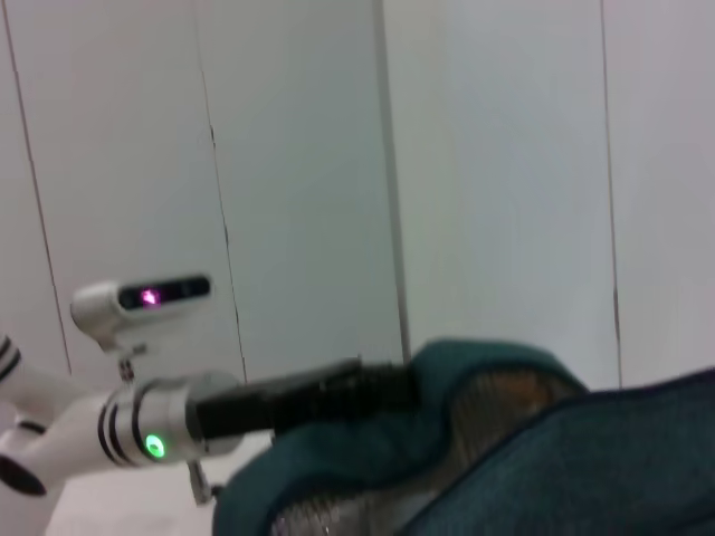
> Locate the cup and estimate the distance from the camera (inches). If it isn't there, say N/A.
N/A
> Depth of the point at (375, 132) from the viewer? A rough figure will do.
46 inches
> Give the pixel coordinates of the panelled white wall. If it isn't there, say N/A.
(504, 166)
